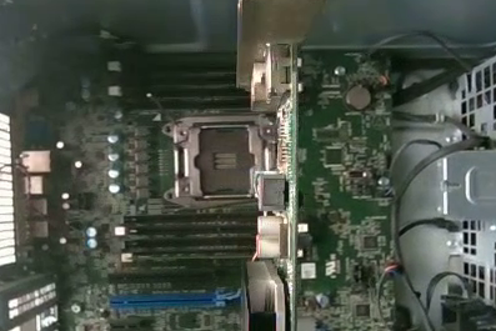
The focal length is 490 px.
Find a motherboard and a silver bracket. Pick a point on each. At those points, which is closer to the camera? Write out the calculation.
Motherboard: pixel (163, 187), depth ≈ 41.5 cm
Silver bracket: pixel (487, 185), depth ≈ 34.0 cm
Comparison: 34.0 < 41.5
Closer: silver bracket
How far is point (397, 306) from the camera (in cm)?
42.7
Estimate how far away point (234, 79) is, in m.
0.41
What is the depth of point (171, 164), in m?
0.41
